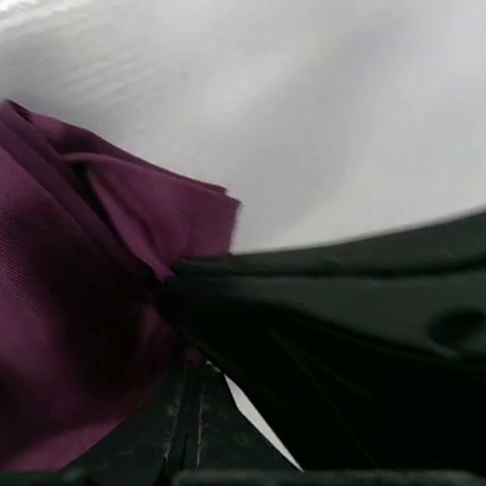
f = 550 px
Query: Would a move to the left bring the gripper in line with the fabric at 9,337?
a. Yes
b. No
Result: a
